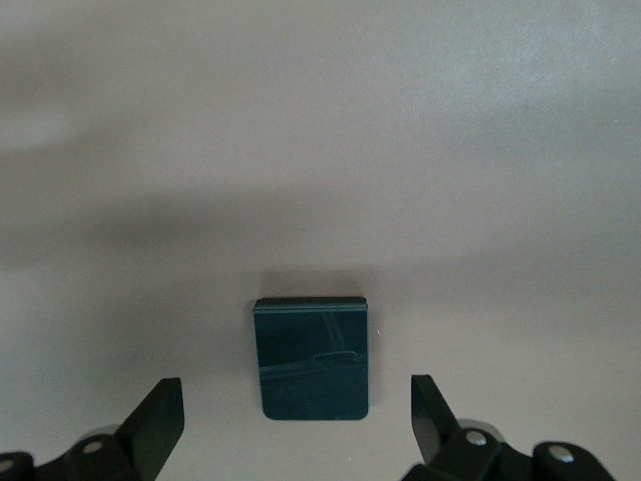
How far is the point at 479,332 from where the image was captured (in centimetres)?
25.4

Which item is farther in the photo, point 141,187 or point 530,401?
point 530,401

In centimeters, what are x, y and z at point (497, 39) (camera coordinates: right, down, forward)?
(9.6, -11.2, 21.1)

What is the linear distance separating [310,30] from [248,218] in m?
0.115

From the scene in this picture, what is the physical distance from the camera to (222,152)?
23.4 cm

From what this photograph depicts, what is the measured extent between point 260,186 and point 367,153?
6.7 cm

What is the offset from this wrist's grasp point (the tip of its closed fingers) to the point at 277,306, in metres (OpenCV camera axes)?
(-0.017, -0.020, 0.077)

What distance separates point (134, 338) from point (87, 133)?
13.8 centimetres

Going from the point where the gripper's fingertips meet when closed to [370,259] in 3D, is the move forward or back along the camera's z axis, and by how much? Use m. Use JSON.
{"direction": "forward", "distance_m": 0.082}

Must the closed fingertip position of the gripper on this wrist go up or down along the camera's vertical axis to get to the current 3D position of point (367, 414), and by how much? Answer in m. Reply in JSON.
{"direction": "down", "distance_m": 0.062}

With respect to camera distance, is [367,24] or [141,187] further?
[141,187]

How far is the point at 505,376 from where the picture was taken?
0.261 metres

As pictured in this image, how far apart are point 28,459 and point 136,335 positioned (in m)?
0.176

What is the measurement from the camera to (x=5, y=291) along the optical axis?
264 millimetres

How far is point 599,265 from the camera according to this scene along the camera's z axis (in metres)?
0.239

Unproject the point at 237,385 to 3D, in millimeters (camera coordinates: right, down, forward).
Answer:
(-60, 101, 273)

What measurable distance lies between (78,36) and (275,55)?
0.379 ft

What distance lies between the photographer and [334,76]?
0.221m

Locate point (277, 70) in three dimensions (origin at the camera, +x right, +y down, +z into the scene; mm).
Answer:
(-26, -98, 221)

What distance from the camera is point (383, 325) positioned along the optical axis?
257 millimetres

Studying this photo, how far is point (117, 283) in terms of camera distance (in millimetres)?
259

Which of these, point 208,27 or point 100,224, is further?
point 100,224

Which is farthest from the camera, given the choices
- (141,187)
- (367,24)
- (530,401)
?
(530,401)

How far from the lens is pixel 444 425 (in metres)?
0.114

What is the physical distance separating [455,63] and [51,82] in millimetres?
237

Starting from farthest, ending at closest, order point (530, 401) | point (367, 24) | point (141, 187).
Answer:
point (530, 401)
point (141, 187)
point (367, 24)

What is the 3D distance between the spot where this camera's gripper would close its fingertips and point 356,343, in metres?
0.084
